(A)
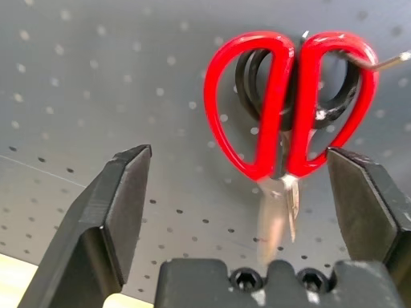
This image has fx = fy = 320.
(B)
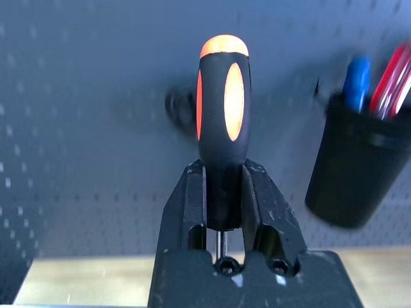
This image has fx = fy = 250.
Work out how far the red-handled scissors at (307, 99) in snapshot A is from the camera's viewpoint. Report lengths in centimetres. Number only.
16.7

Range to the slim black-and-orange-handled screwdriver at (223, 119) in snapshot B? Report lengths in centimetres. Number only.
11.2

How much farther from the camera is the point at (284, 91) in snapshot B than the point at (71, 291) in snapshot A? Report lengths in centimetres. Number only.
19.6

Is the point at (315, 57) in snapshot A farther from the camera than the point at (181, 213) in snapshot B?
Yes.

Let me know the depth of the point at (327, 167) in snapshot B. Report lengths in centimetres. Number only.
23.1

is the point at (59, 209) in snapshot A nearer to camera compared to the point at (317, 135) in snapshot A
No.

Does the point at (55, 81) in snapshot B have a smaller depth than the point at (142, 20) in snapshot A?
No.

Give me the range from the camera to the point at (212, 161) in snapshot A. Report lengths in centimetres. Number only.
24.3

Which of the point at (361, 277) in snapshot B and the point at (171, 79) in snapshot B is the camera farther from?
point at (361, 277) in snapshot B

